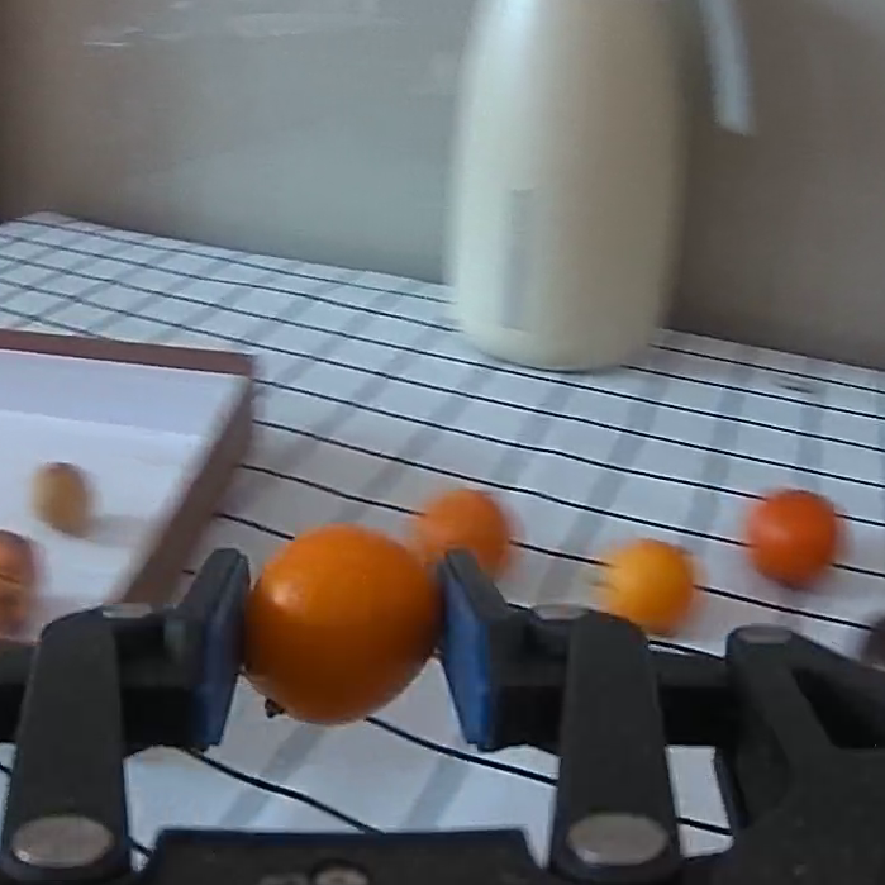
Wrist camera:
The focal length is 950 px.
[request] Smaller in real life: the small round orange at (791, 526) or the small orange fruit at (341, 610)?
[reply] The small orange fruit
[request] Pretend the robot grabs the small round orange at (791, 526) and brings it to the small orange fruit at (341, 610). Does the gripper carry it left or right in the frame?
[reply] Left
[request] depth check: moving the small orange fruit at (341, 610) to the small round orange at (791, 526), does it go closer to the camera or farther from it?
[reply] Farther
